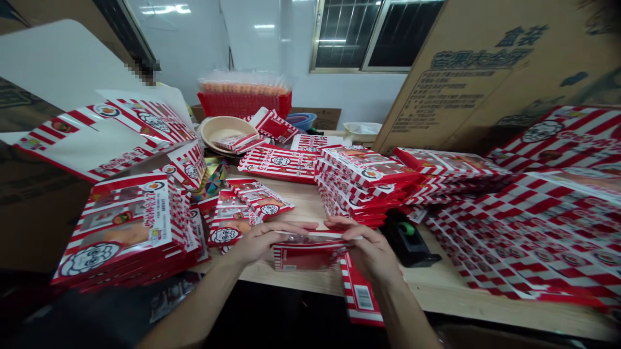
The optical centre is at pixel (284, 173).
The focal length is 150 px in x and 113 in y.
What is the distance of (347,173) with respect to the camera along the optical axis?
0.350m

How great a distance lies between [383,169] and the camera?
32.8 centimetres

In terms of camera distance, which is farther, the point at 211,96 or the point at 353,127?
the point at 353,127

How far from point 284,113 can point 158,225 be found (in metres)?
0.786

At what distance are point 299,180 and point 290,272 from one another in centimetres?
37.1

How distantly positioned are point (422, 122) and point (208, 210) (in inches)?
27.54

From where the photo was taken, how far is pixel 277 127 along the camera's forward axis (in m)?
0.776

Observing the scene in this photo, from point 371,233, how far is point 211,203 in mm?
470

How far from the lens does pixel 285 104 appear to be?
30.72 inches

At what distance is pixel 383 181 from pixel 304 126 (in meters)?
0.751

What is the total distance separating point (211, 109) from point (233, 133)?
0.229 m

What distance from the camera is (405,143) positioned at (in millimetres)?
465

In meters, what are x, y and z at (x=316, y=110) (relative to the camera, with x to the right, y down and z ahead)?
(0.396, -1.024, 1.880)

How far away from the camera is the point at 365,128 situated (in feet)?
3.486

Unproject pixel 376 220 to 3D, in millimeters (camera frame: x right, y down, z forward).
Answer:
(254, 172, 422)

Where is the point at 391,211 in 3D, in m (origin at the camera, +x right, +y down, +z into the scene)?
(0.302, 0.142, 0.432)

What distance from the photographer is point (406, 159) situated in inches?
15.18

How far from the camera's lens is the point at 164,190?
12.94 inches

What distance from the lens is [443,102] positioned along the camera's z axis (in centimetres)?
37.0
